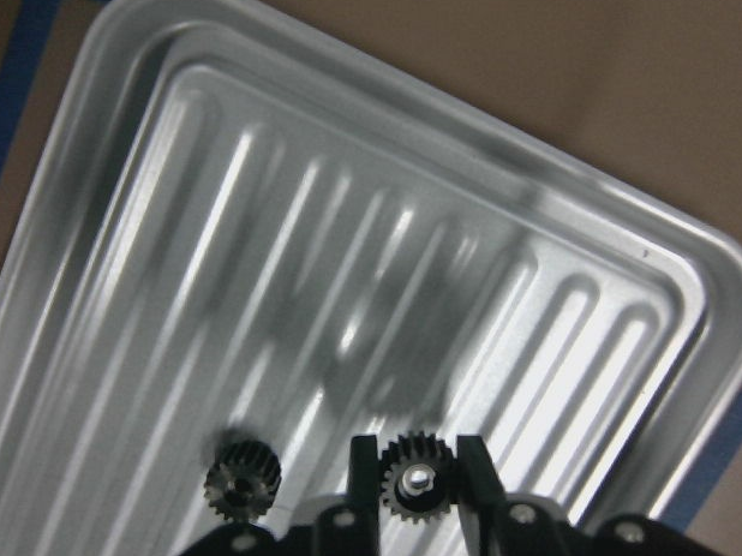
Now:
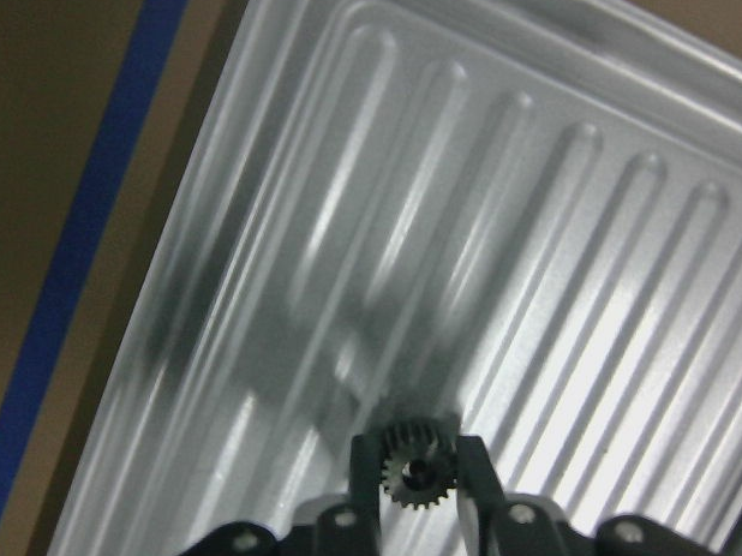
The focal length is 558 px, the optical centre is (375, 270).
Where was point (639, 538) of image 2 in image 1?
on the gripper
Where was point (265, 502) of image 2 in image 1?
hidden
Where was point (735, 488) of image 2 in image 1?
hidden
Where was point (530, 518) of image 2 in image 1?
on the gripper
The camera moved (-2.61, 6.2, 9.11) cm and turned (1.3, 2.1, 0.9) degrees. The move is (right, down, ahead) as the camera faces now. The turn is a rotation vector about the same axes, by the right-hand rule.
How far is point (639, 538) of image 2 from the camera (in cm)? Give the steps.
In image 1: it moves with the camera, so can't triangulate
Depth ≈ 10.2 cm
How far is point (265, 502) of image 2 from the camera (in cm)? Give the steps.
In image 1: hidden, so can't triangulate
Depth ≈ 16.4 cm
